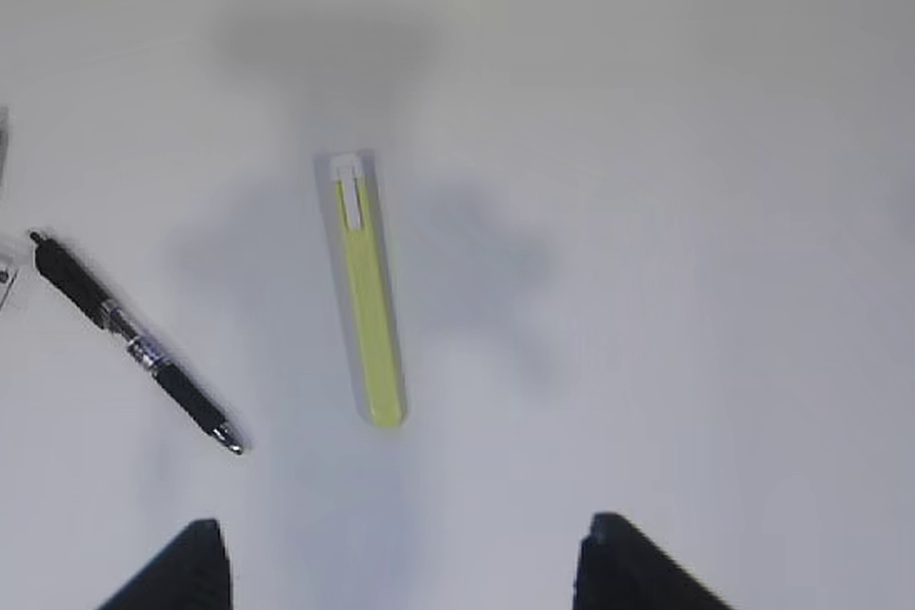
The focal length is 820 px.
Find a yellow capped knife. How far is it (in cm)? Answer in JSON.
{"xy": [370, 285], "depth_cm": 37.5}
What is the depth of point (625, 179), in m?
0.38
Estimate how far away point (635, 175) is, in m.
0.38
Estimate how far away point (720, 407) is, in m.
0.36
